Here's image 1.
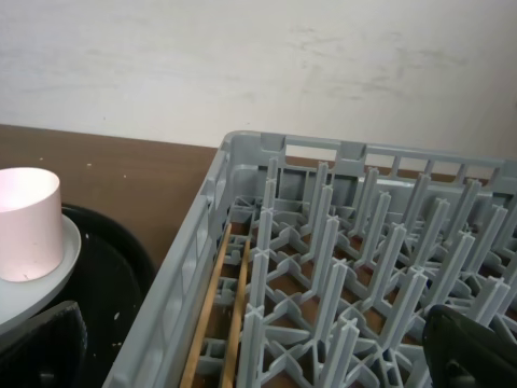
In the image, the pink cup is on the left.
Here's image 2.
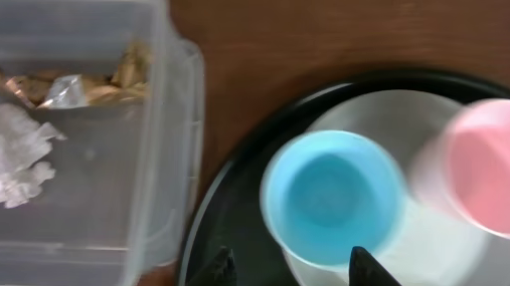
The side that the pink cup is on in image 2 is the right.
